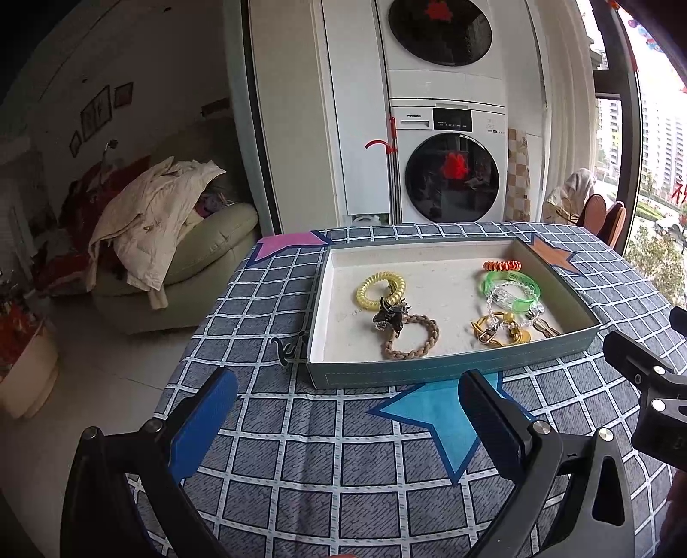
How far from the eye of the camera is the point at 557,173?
0.887 m

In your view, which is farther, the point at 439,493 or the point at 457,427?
the point at 457,427

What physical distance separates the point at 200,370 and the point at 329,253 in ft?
0.739

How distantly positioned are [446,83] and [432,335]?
4.146 feet

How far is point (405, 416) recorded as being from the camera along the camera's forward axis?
185mm

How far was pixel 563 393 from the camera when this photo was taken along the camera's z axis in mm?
165

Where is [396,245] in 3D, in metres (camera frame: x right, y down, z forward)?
(0.070, -0.067, 0.361)

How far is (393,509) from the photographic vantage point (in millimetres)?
126

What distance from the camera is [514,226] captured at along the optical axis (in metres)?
0.454

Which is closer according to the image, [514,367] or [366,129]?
[514,367]

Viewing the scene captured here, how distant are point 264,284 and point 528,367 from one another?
0.351m

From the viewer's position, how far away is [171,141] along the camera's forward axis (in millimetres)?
1203

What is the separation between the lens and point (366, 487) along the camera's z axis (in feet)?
0.465

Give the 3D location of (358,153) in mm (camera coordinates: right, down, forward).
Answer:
(61, -695, 1180)

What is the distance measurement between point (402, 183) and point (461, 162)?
0.324 m

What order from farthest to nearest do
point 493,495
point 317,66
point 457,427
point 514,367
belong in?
point 317,66 → point 514,367 → point 457,427 → point 493,495

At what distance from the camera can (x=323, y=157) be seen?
3.067ft

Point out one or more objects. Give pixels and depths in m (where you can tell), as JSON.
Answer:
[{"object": "clear bead bracelet", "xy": [507, 311]}, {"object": "braided tan hair tie", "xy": [411, 337]}, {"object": "gold keychain", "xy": [494, 329], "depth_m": 0.231}, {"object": "table stand stacked washing machines", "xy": [447, 172], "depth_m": 1.135}, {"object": "orange coil tie", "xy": [501, 265]}, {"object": "yellow coil hair tie", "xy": [381, 290]}]
